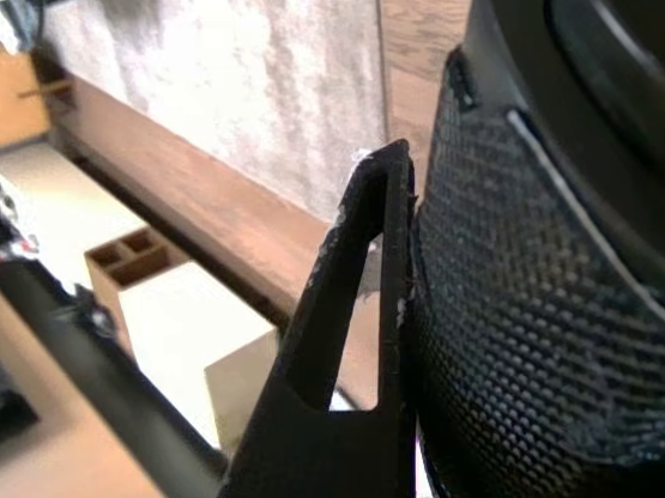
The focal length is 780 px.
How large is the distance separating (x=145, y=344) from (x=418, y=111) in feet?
5.294

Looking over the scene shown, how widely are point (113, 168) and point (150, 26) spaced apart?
1.126 m

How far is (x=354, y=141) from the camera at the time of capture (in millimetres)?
2062

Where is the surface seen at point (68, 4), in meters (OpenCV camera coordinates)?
(-1.099, -1.038, 3.349)

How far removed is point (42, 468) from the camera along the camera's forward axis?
3001mm

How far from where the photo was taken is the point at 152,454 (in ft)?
9.899

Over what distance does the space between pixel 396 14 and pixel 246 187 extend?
1.121 metres

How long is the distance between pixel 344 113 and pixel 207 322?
43.17 inches

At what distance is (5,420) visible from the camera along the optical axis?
3188 mm

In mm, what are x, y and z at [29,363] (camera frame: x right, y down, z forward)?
(-1251, 471, 3431)

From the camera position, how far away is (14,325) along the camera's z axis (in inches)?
142.73

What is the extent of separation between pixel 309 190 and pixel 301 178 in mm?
48

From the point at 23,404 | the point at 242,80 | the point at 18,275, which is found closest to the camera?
the point at 242,80

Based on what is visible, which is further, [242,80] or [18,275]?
[18,275]

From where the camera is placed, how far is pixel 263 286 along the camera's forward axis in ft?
9.892

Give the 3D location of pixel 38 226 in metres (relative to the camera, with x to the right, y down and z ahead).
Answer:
(-1.273, -0.105, 3.565)

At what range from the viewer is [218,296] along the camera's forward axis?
3004 mm

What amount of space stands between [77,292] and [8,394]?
1.590ft

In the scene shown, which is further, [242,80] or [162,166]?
[162,166]

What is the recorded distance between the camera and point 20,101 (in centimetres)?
362.8

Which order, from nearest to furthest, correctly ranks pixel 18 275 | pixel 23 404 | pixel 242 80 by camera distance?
pixel 242 80, pixel 23 404, pixel 18 275

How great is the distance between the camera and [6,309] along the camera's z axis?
371.7 centimetres
